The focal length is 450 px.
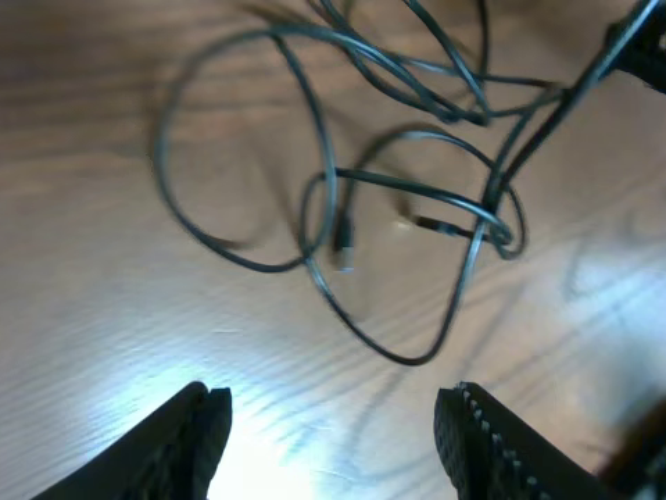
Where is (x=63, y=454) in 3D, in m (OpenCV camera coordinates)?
(-0.133, 0.101, 0.220)

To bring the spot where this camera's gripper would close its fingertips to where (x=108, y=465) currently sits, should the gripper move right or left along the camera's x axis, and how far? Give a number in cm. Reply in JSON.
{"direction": "left", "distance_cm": 3.0}

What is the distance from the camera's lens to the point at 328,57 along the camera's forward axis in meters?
0.288

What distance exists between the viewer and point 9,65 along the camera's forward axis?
21.3 centimetres

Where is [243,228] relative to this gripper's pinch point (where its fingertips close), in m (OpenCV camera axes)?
(-0.051, -0.046, 0.167)

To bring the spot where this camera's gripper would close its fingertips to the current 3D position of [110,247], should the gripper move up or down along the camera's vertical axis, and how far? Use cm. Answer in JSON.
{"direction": "up", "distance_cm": 3.5}

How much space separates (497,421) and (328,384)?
8.53 inches

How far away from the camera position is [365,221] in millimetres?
297

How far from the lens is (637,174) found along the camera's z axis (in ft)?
1.406

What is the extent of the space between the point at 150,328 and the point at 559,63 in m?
0.384

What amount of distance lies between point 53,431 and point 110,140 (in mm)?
147

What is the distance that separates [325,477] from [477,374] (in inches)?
5.33

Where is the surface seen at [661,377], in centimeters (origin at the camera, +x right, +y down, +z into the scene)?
(32.3, 12.5, 43.8)

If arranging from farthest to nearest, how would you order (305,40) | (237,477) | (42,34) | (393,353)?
1. (393,353)
2. (305,40)
3. (237,477)
4. (42,34)

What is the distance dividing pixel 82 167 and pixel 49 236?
38 mm

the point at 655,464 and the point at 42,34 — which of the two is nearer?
the point at 42,34

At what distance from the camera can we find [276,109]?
27.2cm

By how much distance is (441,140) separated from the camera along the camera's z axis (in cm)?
32.7

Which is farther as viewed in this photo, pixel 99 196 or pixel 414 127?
pixel 414 127

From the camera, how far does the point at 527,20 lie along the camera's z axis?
368 millimetres

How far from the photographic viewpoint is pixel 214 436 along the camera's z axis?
0.096m

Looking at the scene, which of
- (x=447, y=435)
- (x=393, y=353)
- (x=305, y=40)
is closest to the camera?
(x=447, y=435)

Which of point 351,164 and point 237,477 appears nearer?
point 237,477

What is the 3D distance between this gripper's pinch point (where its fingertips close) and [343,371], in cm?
19.8

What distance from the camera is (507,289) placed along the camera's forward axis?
0.351 m

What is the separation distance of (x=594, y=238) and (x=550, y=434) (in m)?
0.174

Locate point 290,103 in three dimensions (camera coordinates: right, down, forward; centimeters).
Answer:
(-2.6, -9.0, 27.6)
